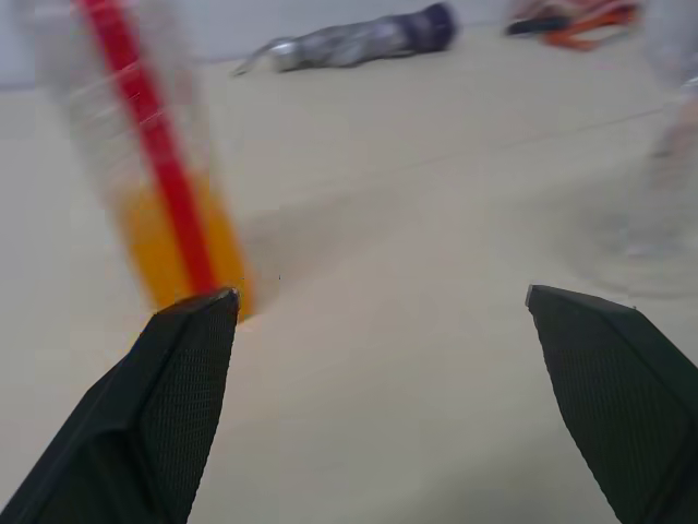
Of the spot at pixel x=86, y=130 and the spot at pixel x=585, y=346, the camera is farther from the spot at pixel x=86, y=130.
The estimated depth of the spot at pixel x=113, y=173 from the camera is 140 mm.
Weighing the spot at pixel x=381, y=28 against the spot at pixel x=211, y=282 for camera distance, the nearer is the spot at pixel x=211, y=282.
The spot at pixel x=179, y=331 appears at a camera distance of 72 mm.
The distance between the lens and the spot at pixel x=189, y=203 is 155 mm.
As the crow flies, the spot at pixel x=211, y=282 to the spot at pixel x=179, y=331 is 106 mm.
